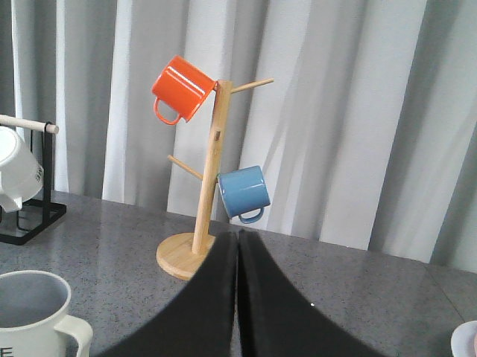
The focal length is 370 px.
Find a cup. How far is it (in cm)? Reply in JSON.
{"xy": [242, 187], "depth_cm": 54.6}
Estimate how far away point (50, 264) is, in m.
0.528
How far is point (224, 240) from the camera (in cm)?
10.4
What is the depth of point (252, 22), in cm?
65.3
